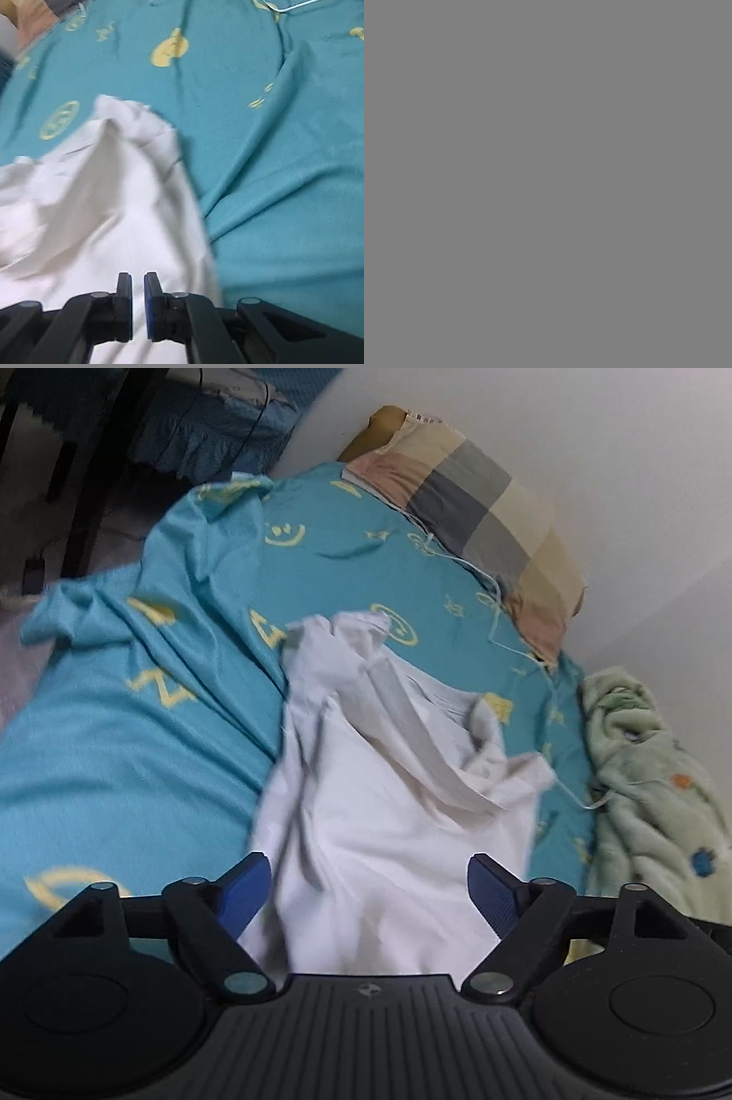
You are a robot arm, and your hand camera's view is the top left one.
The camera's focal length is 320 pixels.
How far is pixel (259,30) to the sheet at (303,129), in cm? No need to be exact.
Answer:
About 18 centimetres, straight-line.
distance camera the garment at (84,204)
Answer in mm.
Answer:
Close to 246 millimetres.
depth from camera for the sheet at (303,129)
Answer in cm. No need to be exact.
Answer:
It's 28 centimetres away.
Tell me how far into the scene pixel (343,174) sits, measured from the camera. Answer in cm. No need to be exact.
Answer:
It's about 24 centimetres away.
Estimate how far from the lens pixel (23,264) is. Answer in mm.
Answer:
Depth: 243 millimetres.
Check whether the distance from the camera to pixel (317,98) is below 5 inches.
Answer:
No
